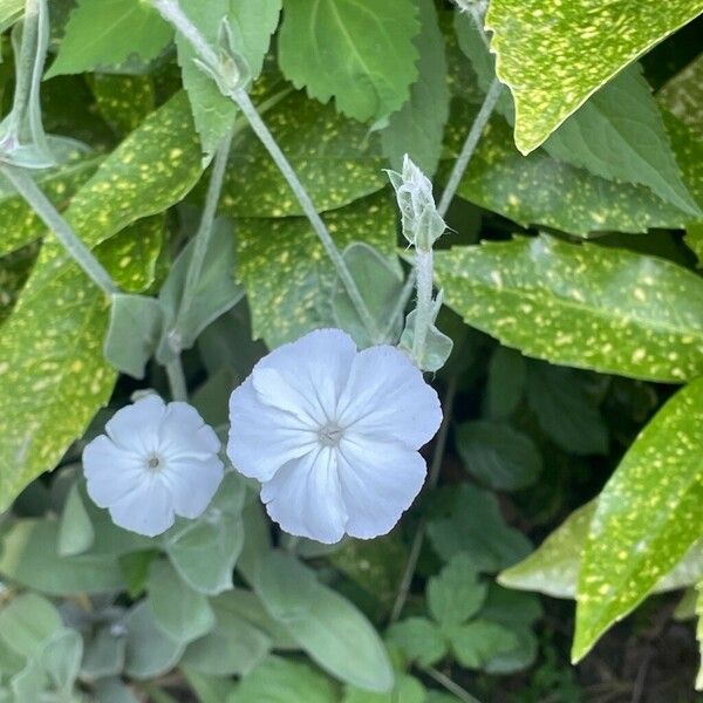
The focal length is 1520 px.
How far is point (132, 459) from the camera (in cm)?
32.4
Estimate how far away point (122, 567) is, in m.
0.411
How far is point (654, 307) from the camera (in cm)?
35.7
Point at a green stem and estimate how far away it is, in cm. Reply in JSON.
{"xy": [429, 486], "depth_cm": 48.2}
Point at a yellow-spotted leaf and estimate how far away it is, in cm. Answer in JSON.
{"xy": [302, 265], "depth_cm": 36.1}
